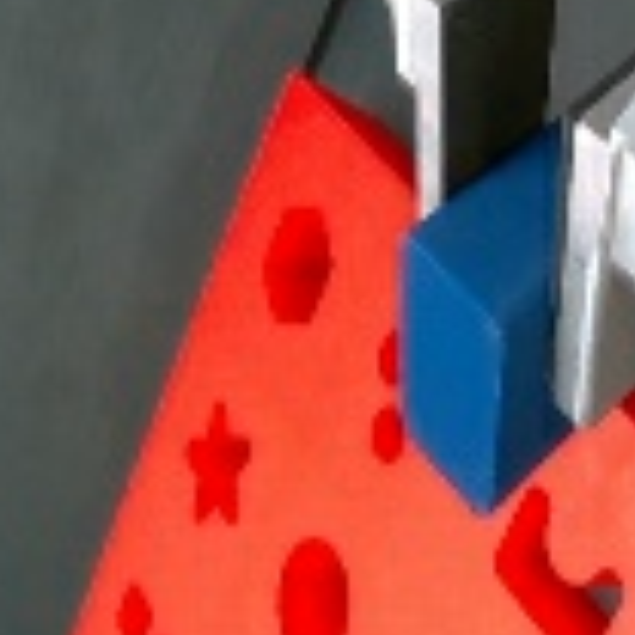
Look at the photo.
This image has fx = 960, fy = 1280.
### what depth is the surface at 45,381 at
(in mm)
about 483 millimeters

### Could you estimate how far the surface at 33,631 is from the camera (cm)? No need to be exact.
about 52 centimeters

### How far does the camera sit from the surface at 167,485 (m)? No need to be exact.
about 0.41 meters

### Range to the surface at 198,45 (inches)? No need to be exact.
about 18 inches

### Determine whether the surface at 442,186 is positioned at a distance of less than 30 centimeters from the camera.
yes

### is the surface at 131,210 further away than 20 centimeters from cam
yes

